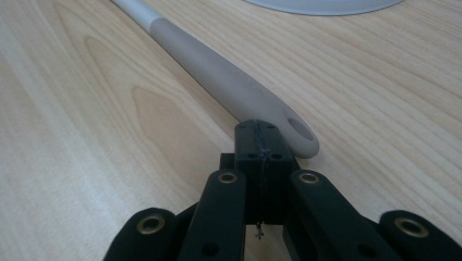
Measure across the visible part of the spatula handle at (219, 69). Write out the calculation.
Physical size ≈ 1.8 cm
Edges: (205, 88), (227, 60)
Apparent size = √((227 − 205)² + (88 − 60)²) = 36 px
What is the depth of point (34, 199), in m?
0.10
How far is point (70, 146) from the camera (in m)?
0.12
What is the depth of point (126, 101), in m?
0.13
